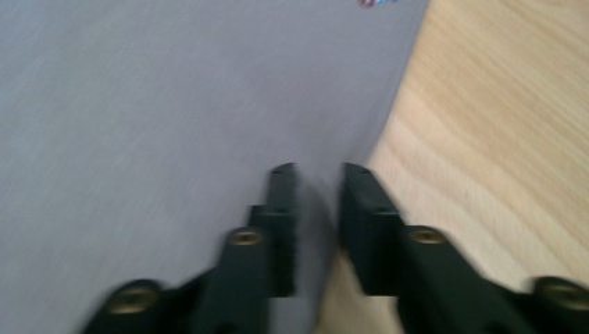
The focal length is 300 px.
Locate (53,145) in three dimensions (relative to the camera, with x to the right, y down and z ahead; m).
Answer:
(-0.083, -0.007, 0.103)

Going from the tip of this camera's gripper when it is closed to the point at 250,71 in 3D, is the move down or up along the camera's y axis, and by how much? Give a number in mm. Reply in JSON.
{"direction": "up", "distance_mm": 49}

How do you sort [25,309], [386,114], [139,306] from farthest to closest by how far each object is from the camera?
[386,114], [25,309], [139,306]

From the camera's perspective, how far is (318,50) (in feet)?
0.467

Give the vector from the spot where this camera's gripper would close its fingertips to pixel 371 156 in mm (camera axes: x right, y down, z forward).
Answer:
(21, -10, 4)

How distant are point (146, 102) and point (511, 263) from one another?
0.162m

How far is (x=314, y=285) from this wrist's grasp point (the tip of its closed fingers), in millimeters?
36

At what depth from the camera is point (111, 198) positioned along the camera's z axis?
0.321ft

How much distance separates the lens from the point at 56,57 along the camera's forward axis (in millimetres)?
123

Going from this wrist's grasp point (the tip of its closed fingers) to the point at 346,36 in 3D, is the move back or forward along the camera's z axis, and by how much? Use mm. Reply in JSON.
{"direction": "forward", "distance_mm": 35}

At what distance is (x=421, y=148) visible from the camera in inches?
5.10

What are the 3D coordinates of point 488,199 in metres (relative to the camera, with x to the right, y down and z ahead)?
(0.086, 0.015, 0.133)

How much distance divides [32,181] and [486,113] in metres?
0.189

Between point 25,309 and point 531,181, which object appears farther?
point 531,181

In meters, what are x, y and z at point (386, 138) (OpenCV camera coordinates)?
(0.037, -0.011, 0.121)

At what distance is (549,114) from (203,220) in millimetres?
169

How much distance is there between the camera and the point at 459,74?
0.154 m

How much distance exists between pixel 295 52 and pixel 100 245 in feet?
0.360

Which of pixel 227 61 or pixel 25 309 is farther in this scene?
pixel 227 61

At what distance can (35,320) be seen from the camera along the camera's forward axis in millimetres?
86

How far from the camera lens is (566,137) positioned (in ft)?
0.474

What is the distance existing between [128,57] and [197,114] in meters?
0.040

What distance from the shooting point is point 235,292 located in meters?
0.054

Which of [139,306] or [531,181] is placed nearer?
[139,306]

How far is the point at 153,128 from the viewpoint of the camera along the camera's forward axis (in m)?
0.115

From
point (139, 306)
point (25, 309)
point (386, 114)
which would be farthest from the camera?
point (386, 114)

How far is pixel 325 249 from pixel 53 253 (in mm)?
84
